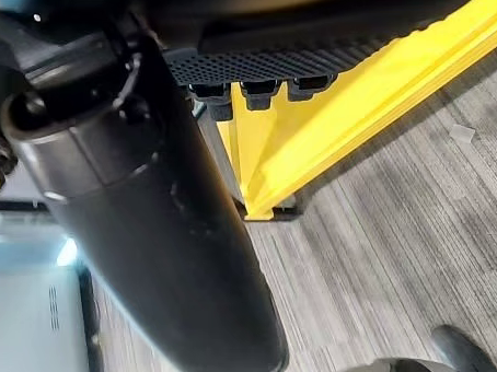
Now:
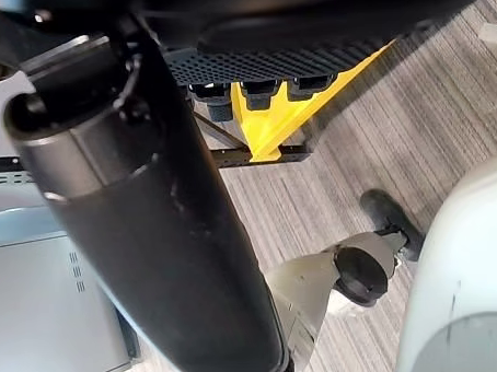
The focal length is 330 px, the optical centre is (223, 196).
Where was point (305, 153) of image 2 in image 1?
[296, 215]
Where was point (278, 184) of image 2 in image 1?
[268, 240]
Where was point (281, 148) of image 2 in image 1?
[274, 209]
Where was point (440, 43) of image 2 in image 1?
[417, 135]
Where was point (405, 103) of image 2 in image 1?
[386, 182]
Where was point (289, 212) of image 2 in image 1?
[276, 269]
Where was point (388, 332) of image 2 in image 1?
out of view
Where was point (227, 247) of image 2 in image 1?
on the gripper
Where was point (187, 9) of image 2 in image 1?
on the gripper
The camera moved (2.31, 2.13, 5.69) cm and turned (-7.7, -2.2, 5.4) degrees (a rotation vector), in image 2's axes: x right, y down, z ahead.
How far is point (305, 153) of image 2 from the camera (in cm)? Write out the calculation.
In image 1: (296, 215)
Lens distortion: small
Corrected for the turn = (296, 215) rotated by (7.7, 2.2, -5.4) degrees = (309, 163)
Parallax in y = 163 − 153 = 10 px
Pixels from centre = 163 − 196 = -33 px
Depth = (focal length × move down − pixels from centre × move ahead) / parallax = (330 × 2.13 − (-33) × 5.69) / 10 = (702.9 − (-187.77)) / 10 = 890.67 / 10 = 89.1 cm
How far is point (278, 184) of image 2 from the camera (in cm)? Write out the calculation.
In image 1: (268, 240)
Lens distortion: small
Corrected for the turn = (268, 240) rotated by (7.7, 2.2, -5.4) degrees = (282, 191)
Parallax in y = 191 − 184 = 7 px, too small to triangulate
Depth by eye ≈ 102.0 cm
